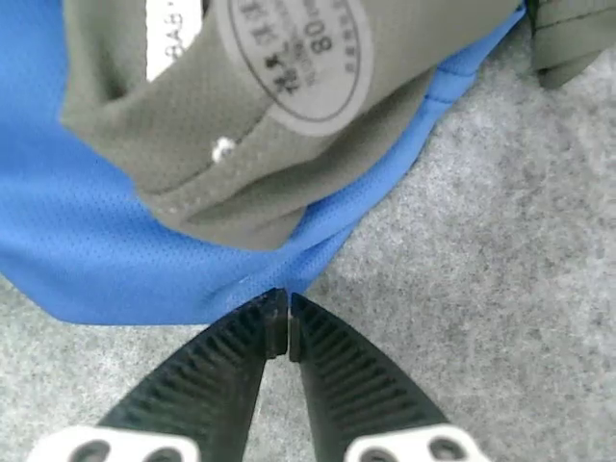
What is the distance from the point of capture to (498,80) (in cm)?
14.4

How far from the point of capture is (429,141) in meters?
0.141

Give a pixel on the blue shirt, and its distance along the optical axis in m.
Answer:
(115, 240), 0.112 m

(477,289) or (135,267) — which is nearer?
(135,267)

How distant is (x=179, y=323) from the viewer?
0.439 feet

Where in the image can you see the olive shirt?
(269, 144)

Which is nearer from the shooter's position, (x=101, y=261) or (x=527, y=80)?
(x=101, y=261)

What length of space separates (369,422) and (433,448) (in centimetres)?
1.4

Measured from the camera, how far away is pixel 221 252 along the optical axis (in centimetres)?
11.8

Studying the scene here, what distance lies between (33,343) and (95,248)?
0.161 feet

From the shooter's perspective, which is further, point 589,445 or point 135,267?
point 589,445

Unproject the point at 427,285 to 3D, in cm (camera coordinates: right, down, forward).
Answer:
(3.5, 1.7, 13.8)

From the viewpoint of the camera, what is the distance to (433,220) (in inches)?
5.49

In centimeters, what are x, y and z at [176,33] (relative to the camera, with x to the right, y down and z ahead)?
(-2.6, -3.7, 8.1)

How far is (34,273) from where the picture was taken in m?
0.117

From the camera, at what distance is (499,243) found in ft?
0.457

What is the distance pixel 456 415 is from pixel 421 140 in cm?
8.6

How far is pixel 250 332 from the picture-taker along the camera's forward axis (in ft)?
0.354

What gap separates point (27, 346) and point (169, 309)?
0.048 metres
